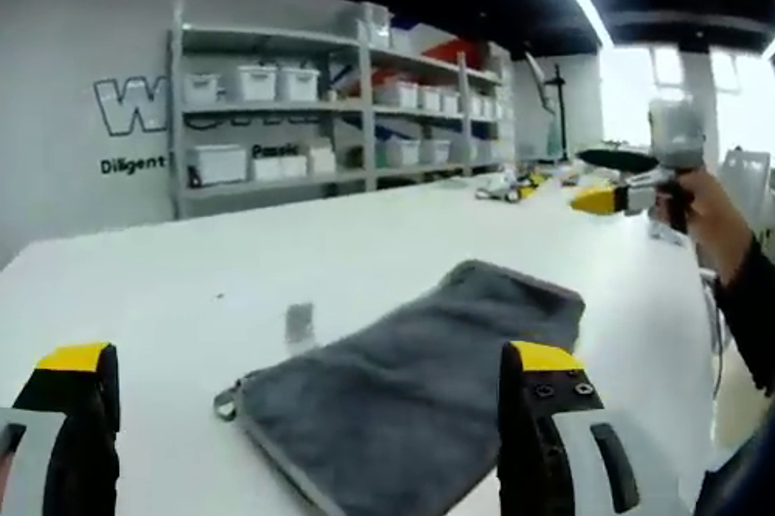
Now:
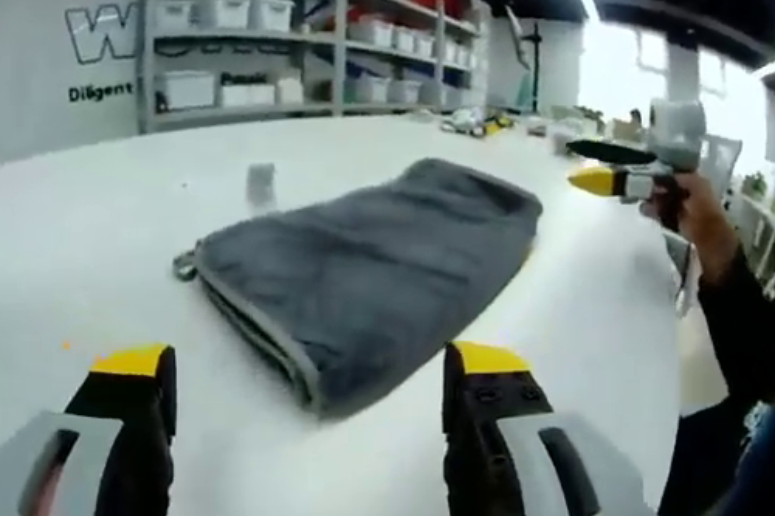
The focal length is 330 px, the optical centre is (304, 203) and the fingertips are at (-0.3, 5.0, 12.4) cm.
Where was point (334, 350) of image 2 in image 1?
[373, 511]
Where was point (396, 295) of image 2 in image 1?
[434, 446]
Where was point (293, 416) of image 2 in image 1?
out of view
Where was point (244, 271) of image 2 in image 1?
[285, 426]
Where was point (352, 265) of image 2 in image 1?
[391, 412]
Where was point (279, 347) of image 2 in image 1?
[322, 511]
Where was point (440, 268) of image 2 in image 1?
[480, 408]
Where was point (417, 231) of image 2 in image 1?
[457, 360]
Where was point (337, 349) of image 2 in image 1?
[375, 510]
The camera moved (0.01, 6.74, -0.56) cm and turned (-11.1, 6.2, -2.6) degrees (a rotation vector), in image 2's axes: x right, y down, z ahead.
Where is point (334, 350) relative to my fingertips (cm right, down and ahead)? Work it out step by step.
Match in image 1: (373, 511)
Lens distortion: too large to triangulate
Estimated depth: about 15.3 cm
Right of the camera: about 1.5 cm
Down from the camera: about 7.4 cm
Offset = (right, down, depth) - fingertips = (1.5, 7.4, 15.3) - (-0.3, 5.0, 12.4) = (1.8, 2.4, 2.9) cm
Between the fingers? no
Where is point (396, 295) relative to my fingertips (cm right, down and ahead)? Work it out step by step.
Match in image 1: (434, 446)
Lens distortion: too large to triangulate
Estimated depth: about 19.7 cm
Right of the camera: about 5.8 cm
Down from the camera: about 5.8 cm
Offset = (right, down, depth) - fingertips = (5.8, 5.8, 19.7) - (-0.3, 5.0, 12.4) = (6.1, 0.8, 7.3) cm
Between the fingers? no
